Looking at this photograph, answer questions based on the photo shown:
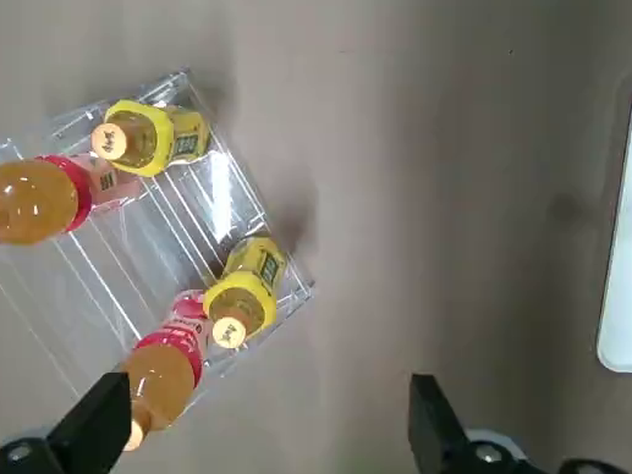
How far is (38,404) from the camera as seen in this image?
0.66 m

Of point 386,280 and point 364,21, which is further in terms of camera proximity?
point 386,280

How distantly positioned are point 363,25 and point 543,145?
0.26 m

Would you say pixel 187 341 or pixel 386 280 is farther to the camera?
pixel 386 280

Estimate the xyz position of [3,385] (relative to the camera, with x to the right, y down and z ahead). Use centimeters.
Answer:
(-44.3, 21.1, 65.4)

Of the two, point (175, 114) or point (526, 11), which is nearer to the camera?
point (175, 114)

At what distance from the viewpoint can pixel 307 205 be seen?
1.930 ft

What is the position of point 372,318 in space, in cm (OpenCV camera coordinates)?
(7.3, 10.6, 62.3)

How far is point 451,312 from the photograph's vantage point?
61.9 cm

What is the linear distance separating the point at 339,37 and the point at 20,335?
57.4 cm

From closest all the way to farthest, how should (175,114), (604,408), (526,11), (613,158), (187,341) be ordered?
1. (187,341)
2. (175,114)
3. (526,11)
4. (613,158)
5. (604,408)

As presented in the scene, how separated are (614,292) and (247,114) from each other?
50.9cm

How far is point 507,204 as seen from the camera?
585 millimetres

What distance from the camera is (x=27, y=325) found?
631mm

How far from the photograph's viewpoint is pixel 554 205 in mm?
584

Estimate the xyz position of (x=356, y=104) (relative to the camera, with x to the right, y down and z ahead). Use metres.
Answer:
(0.047, -0.156, 0.558)

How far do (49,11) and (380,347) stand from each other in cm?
57.9

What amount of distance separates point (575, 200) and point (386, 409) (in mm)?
362

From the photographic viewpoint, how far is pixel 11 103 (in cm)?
55.9

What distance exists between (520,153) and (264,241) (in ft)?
1.06

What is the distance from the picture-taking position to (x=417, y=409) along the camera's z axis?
130mm

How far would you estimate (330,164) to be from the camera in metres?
0.57

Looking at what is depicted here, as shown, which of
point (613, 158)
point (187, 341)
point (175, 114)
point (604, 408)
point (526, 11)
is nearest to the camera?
point (187, 341)
